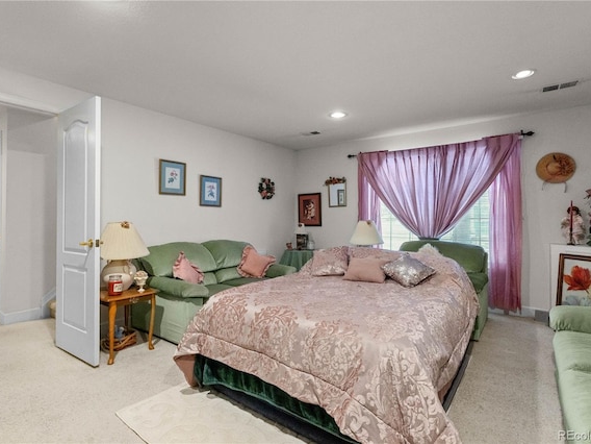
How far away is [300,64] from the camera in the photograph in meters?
2.56

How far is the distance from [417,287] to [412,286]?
1.9 inches

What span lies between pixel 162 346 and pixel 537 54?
13.3ft

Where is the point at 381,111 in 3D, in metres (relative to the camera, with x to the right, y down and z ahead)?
(1.01, -1.30, 3.67)

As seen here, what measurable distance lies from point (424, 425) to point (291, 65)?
2.55 meters

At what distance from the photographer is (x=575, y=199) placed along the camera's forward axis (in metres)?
3.56

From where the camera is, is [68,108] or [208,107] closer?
[68,108]

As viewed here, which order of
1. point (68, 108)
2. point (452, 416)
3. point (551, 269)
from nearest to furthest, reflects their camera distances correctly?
point (452, 416)
point (68, 108)
point (551, 269)

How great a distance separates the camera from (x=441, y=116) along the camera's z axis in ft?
12.6

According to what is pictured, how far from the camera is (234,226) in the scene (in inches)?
187

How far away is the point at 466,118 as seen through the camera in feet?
12.9

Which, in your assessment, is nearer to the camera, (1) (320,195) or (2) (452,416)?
(2) (452,416)

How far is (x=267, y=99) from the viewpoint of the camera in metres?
3.33

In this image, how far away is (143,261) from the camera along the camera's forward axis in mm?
3370

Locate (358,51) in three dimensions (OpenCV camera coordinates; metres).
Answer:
(0.48, -1.29, 2.36)

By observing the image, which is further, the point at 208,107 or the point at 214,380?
the point at 208,107

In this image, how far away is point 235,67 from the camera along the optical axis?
8.57 ft

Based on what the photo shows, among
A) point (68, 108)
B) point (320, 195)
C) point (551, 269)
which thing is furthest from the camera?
point (320, 195)

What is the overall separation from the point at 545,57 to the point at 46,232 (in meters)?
5.35

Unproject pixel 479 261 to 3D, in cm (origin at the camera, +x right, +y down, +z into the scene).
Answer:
(216, 46, 369)

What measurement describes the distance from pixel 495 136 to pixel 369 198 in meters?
1.81

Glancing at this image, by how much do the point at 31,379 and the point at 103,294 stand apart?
2.42 feet

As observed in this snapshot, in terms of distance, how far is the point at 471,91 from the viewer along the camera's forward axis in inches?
122
